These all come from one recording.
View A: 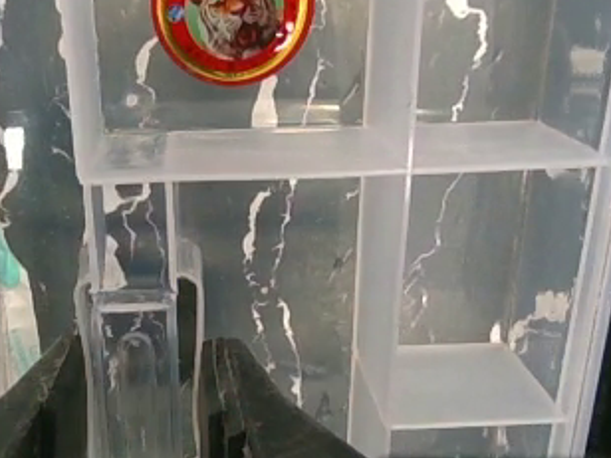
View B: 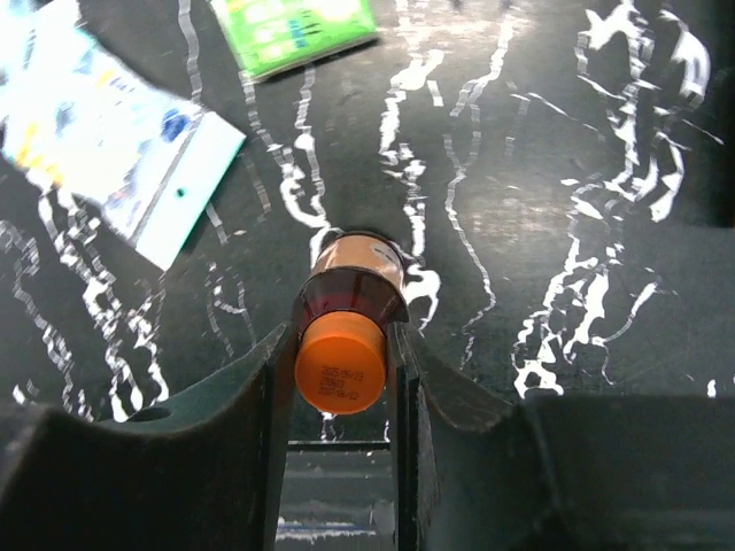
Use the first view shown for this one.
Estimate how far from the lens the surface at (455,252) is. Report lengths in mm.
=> Relative to the camera, the surface at (455,252) sits at a depth of 284 millimetres.
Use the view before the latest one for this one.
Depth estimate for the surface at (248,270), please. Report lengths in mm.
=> Along the camera's viewing axis, the surface at (248,270) is 279 millimetres out.
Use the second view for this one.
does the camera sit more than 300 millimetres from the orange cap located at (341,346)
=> no
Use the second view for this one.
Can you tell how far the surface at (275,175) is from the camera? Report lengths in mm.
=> The camera depth at the surface at (275,175) is 220 millimetres.
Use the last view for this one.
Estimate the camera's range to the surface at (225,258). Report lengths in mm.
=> The distance between the lens and the surface at (225,258) is 238 millimetres.
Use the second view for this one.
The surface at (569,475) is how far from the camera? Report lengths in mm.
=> The distance from the camera to the surface at (569,475) is 35 millimetres.
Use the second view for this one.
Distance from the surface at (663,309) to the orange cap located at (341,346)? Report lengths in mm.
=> The direct distance between the orange cap located at (341,346) and the surface at (663,309) works out to 183 millimetres.
